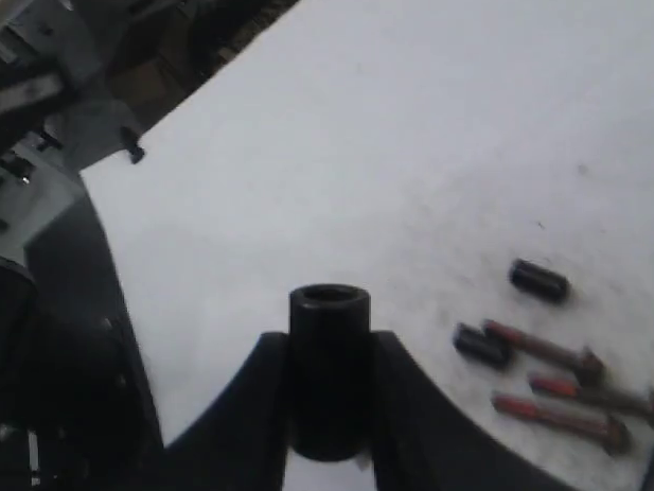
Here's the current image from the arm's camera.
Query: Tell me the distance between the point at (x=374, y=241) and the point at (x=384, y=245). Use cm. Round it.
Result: approx. 1 centimeter
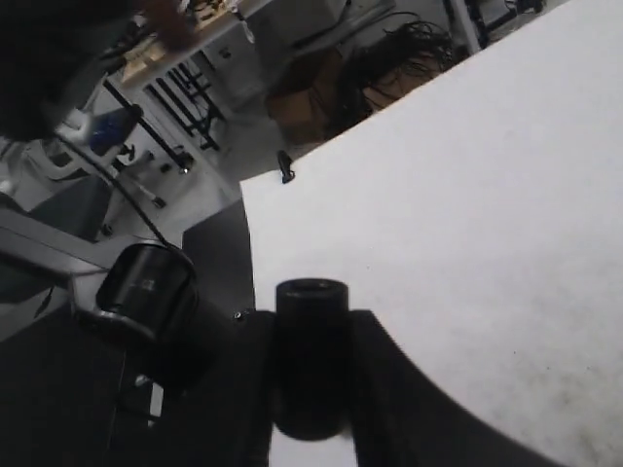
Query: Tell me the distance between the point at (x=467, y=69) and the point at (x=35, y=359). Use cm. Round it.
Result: approx. 80 centimeters
